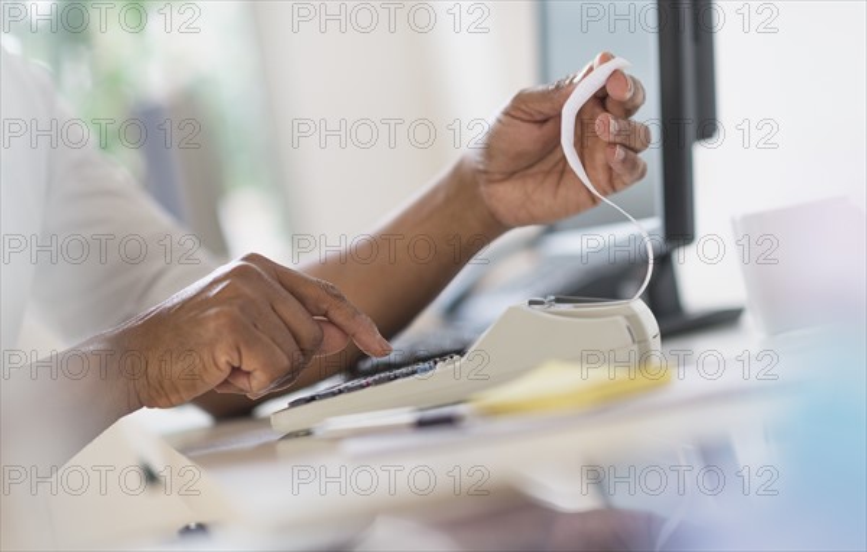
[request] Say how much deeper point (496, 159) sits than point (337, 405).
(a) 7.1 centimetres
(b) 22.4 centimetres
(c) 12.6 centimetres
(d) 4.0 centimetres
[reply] c
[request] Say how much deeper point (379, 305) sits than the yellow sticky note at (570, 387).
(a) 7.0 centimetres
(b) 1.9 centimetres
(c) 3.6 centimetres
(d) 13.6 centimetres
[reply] d
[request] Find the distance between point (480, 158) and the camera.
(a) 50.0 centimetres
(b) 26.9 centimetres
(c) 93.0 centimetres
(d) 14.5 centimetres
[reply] c
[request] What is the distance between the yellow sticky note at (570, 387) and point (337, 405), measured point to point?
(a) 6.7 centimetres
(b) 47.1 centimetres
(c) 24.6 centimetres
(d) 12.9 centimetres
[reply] d
